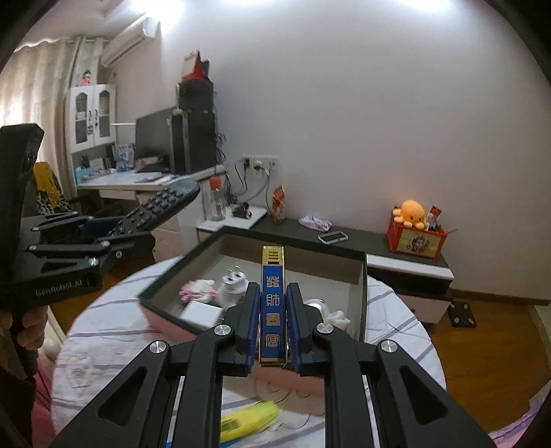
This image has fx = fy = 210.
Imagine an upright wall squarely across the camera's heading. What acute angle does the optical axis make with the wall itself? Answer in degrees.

about 64°

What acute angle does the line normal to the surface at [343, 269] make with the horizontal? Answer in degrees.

about 21°

